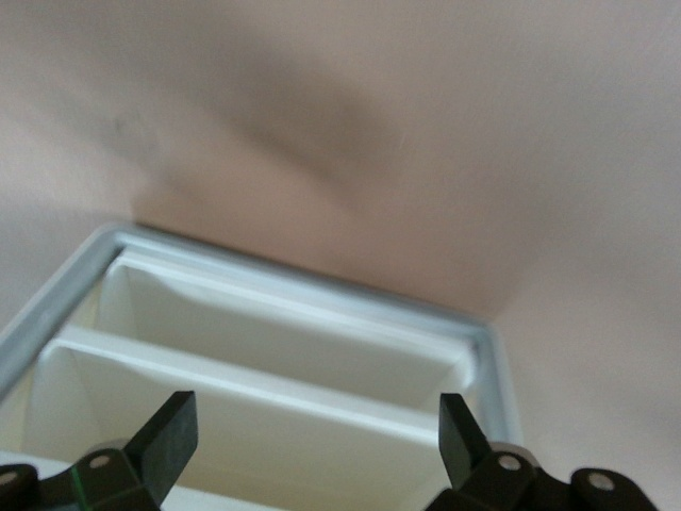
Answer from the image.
The scene depth at the point at (234, 380) is 229 millimetres.
The estimated depth of the point at (581, 35) from the camera is 174 millimetres.
The distance separating the point at (442, 315) and the point at (234, 380) is roughly 149 millimetres.
In this image, the depth of the point at (244, 110) is roughly 219 millimetres.
The scene depth at the point at (540, 114) is 198 millimetres.
The camera sees the point at (496, 306) at a depth of 290 millimetres.
